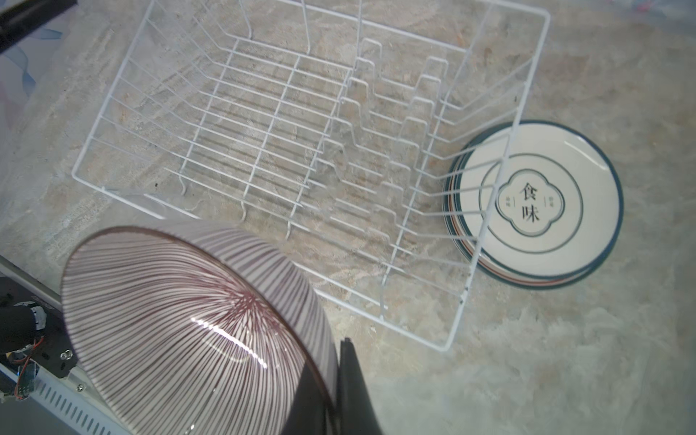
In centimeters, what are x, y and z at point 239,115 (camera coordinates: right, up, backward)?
(-14.8, 15.8, -39.9)

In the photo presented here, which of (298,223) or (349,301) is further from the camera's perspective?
(298,223)

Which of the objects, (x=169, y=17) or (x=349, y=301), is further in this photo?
(x=169, y=17)

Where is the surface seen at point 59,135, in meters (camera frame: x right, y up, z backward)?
(-0.488, 0.141, -0.441)

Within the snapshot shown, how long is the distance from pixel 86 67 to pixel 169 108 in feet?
0.660

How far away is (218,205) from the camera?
383 mm

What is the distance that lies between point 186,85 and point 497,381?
622 millimetres

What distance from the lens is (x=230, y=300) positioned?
0.135 m

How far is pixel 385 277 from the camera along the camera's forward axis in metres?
0.336

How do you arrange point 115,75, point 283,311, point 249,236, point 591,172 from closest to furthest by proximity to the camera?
point 283,311 → point 249,236 → point 591,172 → point 115,75

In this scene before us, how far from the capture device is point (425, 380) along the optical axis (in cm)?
31.5

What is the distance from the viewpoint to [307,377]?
73mm

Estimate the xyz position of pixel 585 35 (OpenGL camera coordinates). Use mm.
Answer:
(366, 244, -349)

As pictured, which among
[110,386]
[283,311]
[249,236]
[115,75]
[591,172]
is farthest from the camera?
[115,75]

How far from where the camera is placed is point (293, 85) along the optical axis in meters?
0.395

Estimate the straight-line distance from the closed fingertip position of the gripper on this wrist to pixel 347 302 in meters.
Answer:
0.254

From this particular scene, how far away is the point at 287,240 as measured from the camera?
362mm

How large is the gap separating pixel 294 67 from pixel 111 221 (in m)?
0.384

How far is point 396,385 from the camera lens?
319mm

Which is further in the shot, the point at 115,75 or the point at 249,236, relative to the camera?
the point at 115,75

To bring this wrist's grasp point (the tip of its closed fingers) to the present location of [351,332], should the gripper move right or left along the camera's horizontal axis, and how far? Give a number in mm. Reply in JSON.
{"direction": "right", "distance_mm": 31}

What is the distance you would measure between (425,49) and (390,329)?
39.3 cm

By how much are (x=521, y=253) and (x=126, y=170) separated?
59.7 cm

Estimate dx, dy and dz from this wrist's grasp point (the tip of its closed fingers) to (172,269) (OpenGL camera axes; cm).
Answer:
(-7.6, 2.7, -2.6)

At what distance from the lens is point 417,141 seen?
0.357 meters

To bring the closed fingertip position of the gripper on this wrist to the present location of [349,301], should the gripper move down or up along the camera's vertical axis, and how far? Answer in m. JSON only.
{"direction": "down", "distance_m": 0.059}

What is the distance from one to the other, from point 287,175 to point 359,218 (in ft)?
0.412
